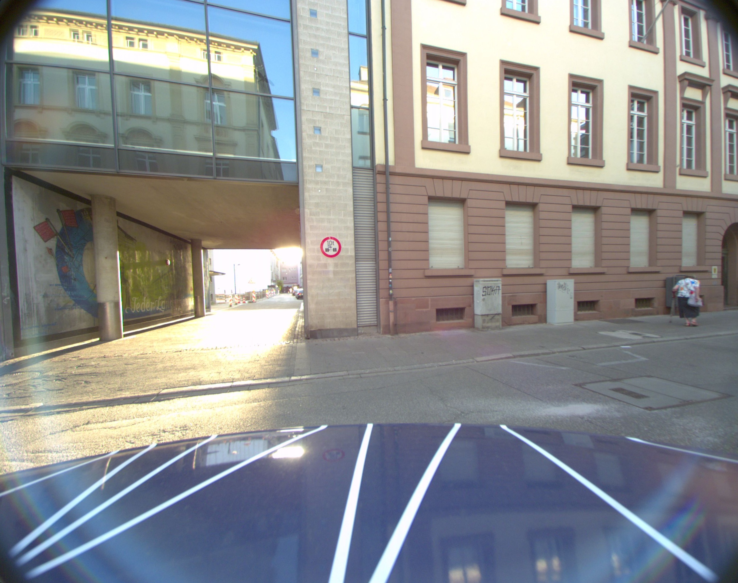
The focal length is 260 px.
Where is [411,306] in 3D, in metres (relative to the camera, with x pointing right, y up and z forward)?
(1.19, -0.35, 7.45)

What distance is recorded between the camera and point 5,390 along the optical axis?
14.9 feet

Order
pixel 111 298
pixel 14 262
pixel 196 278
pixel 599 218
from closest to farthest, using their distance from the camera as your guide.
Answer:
1. pixel 14 262
2. pixel 111 298
3. pixel 599 218
4. pixel 196 278

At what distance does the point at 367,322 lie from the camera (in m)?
7.43

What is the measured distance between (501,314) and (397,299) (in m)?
3.50

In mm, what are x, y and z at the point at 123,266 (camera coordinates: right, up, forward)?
(-8804, 996, 9238)

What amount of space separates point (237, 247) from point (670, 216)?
20932 mm

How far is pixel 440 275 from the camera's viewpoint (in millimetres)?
7610

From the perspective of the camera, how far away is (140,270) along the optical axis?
10.2 meters

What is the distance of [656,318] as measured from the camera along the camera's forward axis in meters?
9.77

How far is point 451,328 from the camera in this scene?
775 centimetres

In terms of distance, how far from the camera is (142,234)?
10.4m

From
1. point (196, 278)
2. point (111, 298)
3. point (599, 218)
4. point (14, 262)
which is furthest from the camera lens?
point (196, 278)

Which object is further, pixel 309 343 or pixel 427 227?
pixel 427 227

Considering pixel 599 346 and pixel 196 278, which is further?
pixel 196 278

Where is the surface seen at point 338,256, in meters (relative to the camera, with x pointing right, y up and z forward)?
(-0.87, 1.03, 6.98)

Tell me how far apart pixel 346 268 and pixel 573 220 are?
316 inches

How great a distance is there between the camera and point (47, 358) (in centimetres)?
629

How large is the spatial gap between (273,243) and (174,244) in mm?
4748

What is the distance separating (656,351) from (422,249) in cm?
602

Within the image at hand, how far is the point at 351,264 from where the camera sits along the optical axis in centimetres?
709

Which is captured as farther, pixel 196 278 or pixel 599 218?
pixel 196 278

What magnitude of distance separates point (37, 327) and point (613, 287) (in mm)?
17070
